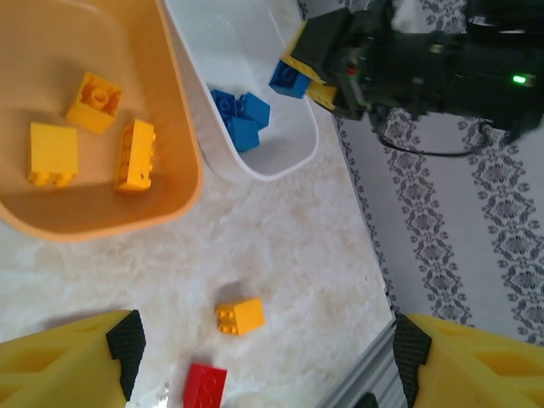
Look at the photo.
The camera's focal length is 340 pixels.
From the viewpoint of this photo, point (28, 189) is 10.5 in away.
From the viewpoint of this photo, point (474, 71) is 8.6 in away.
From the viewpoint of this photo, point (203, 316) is 14.1 in away.
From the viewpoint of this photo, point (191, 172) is 12.4 in away.
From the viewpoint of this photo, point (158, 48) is 12.6 in away.
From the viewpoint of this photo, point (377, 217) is 26.8 in away.
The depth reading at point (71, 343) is 2.8 in.
